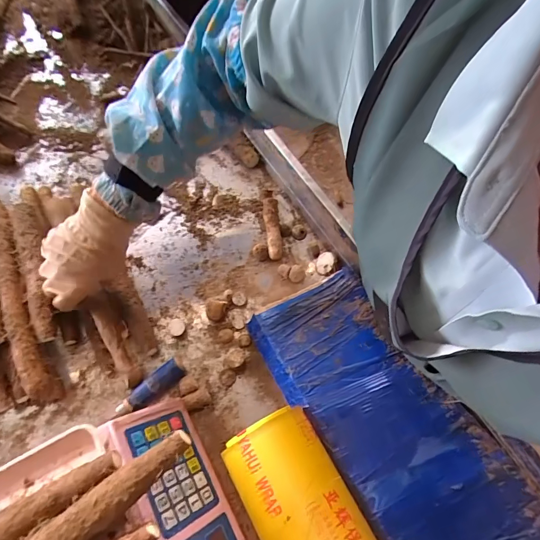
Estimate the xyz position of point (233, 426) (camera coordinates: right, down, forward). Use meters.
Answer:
(-0.047, 0.201, 0.478)

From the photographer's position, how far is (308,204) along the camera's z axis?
22.47 inches

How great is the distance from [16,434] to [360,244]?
1.598 ft

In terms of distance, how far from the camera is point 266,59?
29.2cm

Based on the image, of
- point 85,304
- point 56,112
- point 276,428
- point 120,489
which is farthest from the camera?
point 56,112

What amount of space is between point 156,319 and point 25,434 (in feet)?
0.689

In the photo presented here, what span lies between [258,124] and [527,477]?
0.483 metres

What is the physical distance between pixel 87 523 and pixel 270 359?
0.822 feet

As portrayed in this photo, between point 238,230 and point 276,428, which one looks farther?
point 238,230

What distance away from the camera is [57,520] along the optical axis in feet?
0.996

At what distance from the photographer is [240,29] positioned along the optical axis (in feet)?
1.009

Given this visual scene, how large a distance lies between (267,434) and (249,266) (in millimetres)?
263

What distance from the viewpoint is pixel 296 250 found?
0.593 metres

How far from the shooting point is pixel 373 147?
0.249 m

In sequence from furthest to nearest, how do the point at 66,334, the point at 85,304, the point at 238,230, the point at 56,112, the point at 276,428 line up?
1. the point at 56,112
2. the point at 238,230
3. the point at 66,334
4. the point at 85,304
5. the point at 276,428

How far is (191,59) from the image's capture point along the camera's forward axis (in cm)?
33.9

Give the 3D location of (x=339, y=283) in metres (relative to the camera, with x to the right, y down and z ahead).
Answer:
(0.095, 0.019, 0.509)

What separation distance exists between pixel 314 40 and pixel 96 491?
38.8cm

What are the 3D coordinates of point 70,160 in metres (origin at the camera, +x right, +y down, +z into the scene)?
(-0.368, -0.202, 0.685)

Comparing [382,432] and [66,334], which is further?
[66,334]

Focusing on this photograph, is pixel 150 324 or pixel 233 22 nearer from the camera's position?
pixel 233 22

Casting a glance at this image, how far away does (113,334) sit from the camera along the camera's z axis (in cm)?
46.4

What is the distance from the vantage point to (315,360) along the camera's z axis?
463mm
